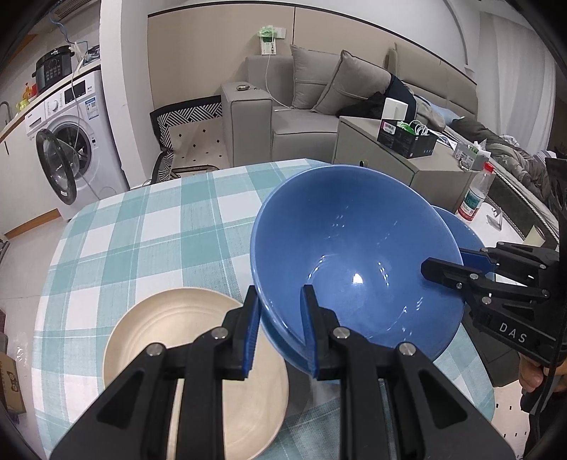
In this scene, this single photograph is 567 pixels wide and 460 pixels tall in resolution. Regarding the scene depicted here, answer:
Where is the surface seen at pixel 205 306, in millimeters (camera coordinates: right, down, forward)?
(-85, 80, 223)

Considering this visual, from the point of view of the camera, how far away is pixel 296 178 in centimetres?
16.5

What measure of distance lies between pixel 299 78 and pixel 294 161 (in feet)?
3.39

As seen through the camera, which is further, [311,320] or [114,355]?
[114,355]

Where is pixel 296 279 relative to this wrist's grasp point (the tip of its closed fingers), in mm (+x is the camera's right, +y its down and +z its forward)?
(12, 0, 42)

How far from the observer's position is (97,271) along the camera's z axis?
0.27m

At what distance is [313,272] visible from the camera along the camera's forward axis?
0.19 meters

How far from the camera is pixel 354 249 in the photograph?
205mm

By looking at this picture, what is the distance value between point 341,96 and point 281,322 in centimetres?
132.4

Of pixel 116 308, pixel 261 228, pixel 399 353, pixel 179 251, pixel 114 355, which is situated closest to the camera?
pixel 399 353

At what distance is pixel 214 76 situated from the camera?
1.19 metres

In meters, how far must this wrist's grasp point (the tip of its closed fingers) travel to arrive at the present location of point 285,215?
0.06

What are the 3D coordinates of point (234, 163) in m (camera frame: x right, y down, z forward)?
(-0.222, -0.338, 0.972)

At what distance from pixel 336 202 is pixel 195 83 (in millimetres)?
1590

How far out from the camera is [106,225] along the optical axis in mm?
339

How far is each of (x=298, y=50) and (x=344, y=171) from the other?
4.564ft

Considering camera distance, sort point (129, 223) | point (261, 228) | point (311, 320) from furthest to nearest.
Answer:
point (129, 223), point (261, 228), point (311, 320)

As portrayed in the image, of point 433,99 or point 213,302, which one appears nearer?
point 213,302

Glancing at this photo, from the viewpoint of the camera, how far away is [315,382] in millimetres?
192

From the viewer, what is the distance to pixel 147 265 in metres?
0.28

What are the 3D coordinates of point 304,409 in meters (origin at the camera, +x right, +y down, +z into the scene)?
(0.023, 0.180, 0.170)

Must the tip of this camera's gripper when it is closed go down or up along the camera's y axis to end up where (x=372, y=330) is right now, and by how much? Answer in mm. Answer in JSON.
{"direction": "down", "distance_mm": 46}

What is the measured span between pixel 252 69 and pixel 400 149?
1.20 m

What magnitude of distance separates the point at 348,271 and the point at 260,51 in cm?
165.0

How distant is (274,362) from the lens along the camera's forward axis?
0.593 ft

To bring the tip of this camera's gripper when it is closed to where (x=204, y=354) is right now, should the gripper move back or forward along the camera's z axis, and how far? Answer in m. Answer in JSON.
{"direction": "back", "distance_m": 0.066}

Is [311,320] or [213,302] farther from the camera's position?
[213,302]
